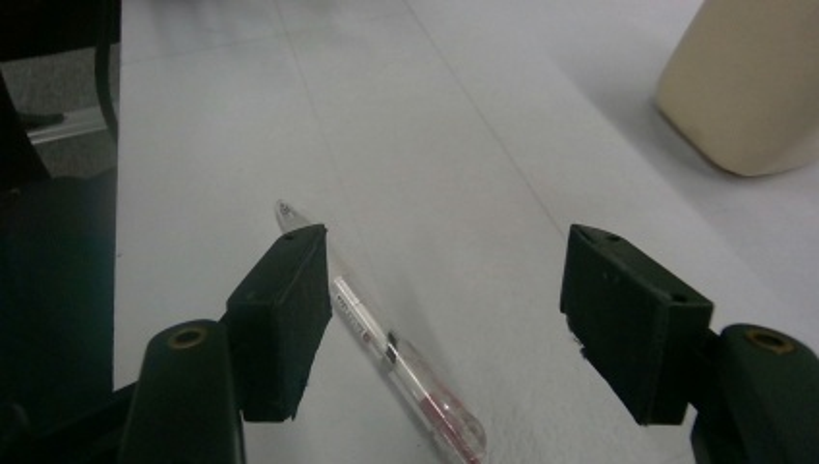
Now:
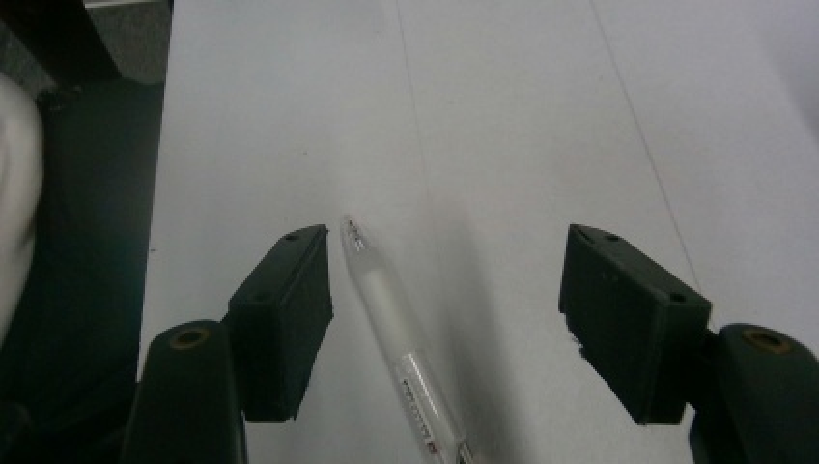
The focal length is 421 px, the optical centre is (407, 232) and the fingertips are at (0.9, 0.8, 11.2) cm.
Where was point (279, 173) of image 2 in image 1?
[222, 187]
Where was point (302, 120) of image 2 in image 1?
[236, 150]
